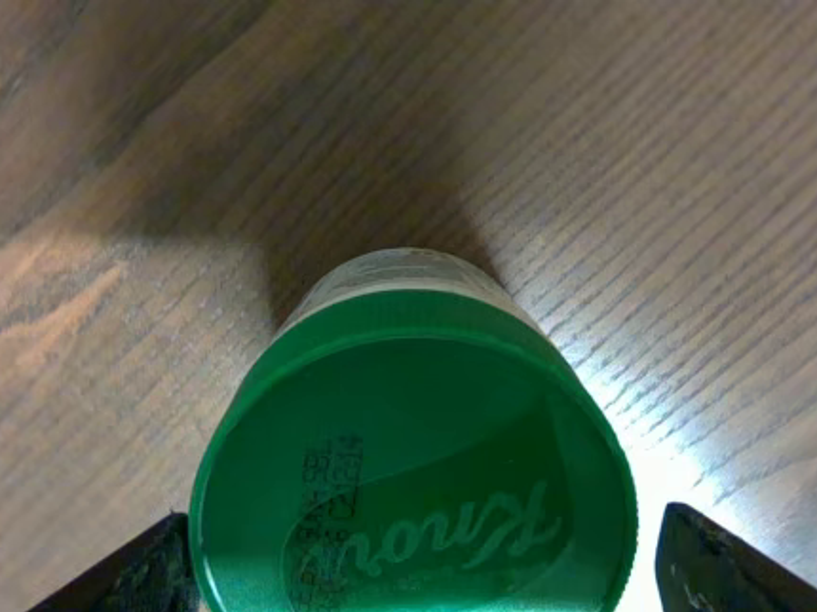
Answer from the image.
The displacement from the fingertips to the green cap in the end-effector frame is 0.000 metres left, 0.015 metres up and 0.003 metres back.
